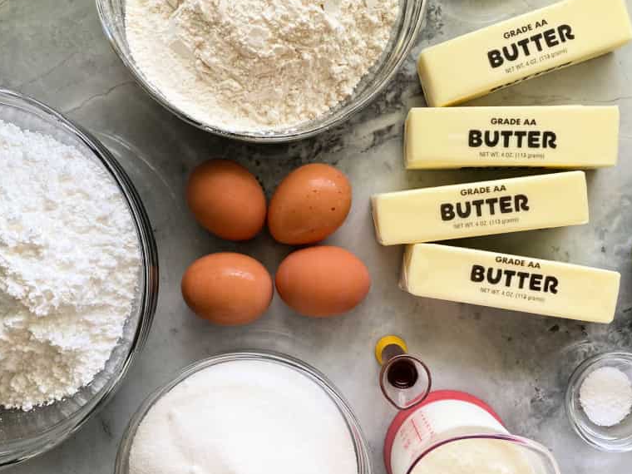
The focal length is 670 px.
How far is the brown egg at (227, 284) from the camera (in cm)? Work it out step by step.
Endpoints: (181, 288), (273, 288)
True size ~ 5.0 cm
Apparent size = 273 - 181 = 92 px
Distance = focal length * true size / apparent size = 670 * 5.0 / 92 = 36.4 cm
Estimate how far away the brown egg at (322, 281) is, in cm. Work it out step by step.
Endpoints: (274, 281), (370, 281)
True size ~ 5.3 cm
Apparent size = 370 - 274 = 96 px
Distance = focal length * true size / apparent size = 670 * 5.3 / 96 = 37.0 cm
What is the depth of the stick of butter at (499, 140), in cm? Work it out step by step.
Endpoints: (404, 136), (618, 136)
True size ~ 12.4 cm
Apparent size = 618 - 404 = 214 px
Distance = focal length * true size / apparent size = 670 * 12.4 / 214 = 38.8 cm
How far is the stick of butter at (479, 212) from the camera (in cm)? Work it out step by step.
Endpoints: (373, 221), (587, 197)
True size ~ 12.4 cm
Apparent size = sqrt((587 - 373)**2 + (221 - 197)**2) = 215 px
Distance = focal length * true size / apparent size = 670 * 12.4 / 215 = 38.6 cm
